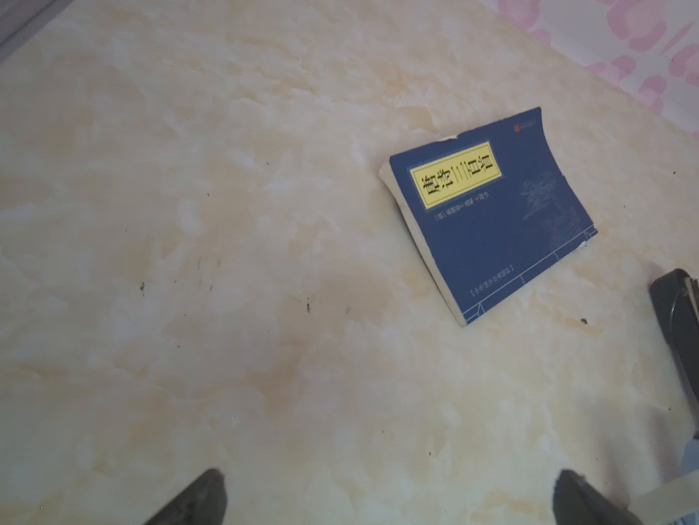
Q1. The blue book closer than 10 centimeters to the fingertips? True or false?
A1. False

